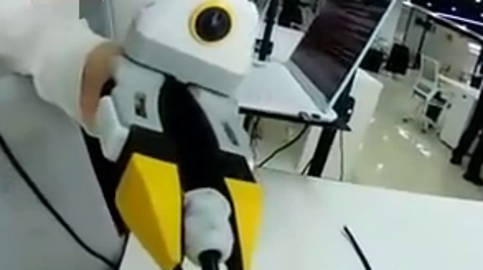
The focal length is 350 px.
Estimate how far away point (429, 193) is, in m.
2.347
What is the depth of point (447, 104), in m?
3.636
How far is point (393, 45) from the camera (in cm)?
508.2
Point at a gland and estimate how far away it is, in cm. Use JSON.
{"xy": [206, 219], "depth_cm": 12.7}
